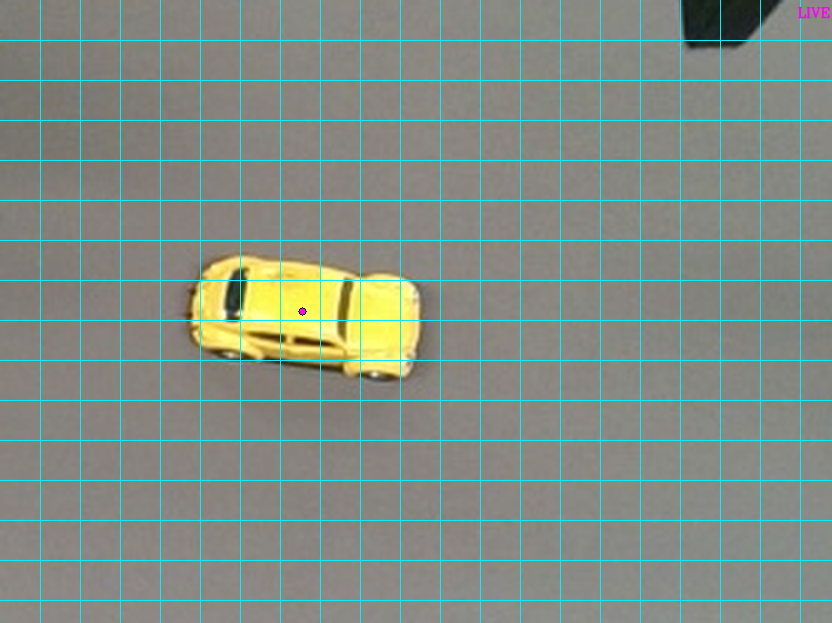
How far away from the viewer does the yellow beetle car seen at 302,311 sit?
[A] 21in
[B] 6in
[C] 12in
[A]
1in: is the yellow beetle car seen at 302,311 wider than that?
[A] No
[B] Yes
[B]
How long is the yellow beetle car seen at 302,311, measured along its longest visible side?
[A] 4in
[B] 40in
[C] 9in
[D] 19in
[A]
